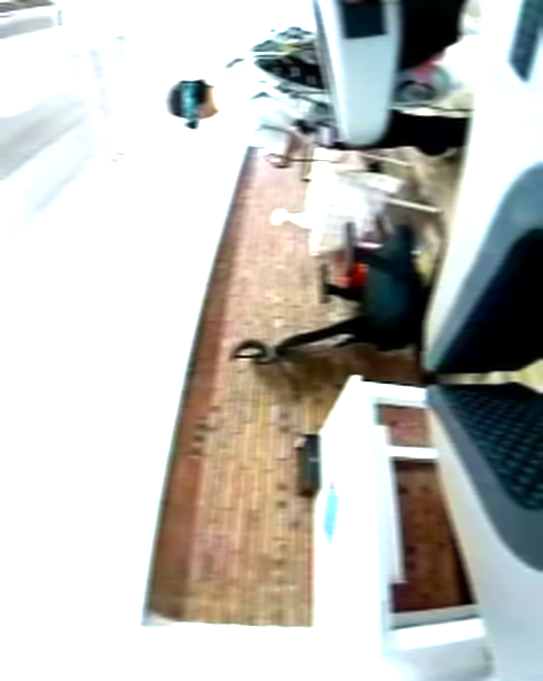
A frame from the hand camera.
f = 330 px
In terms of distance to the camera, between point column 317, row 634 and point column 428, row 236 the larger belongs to point column 428, row 236.
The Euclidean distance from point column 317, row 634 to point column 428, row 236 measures 2264 millimeters.
